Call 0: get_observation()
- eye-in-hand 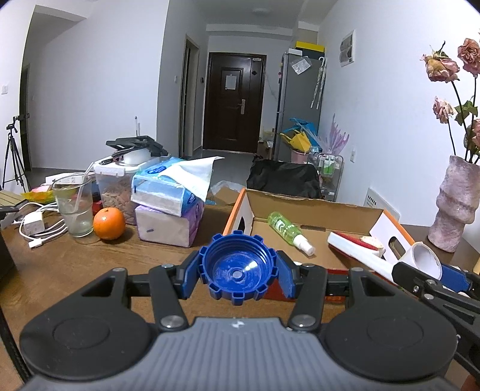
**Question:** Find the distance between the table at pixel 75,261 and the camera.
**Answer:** Maybe 28.8 centimetres.

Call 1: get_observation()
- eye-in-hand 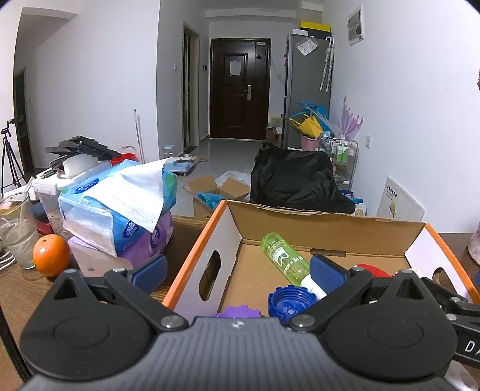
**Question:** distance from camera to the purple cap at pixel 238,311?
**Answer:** I'd say 20.4 centimetres.

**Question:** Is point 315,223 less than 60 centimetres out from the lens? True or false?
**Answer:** True.

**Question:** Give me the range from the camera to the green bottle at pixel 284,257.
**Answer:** It's 26.3 centimetres away.

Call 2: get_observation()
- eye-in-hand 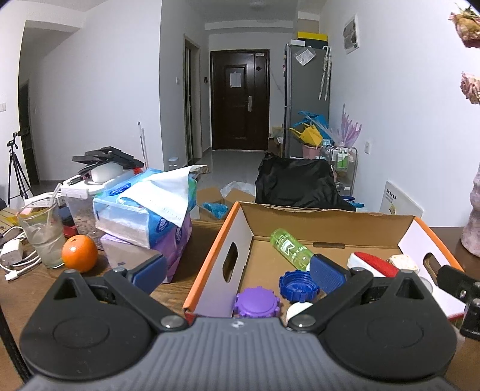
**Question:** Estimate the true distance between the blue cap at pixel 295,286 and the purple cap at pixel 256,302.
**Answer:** Around 5.7 centimetres.

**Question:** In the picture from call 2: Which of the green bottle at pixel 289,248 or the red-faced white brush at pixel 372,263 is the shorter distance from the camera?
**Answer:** Going with the red-faced white brush.

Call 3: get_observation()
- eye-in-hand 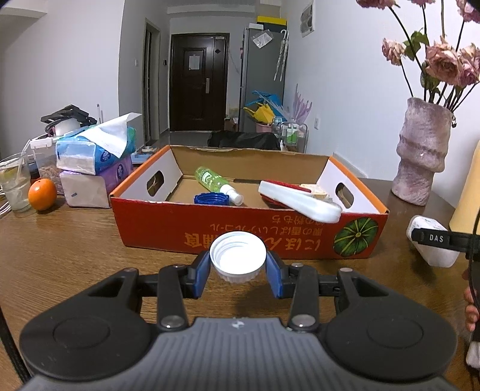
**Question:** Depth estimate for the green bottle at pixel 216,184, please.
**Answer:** 36.5 centimetres or so.

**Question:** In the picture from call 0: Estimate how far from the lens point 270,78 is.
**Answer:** It's about 393.2 centimetres away.

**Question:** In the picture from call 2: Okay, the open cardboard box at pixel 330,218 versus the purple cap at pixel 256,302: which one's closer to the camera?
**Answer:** That would be the purple cap.

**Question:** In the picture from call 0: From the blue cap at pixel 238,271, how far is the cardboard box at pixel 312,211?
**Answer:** About 34.4 centimetres.

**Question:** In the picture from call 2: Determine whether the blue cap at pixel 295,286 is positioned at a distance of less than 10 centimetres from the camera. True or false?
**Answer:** False.

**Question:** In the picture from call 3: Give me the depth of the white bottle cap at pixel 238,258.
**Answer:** Estimated at 14.9 centimetres.

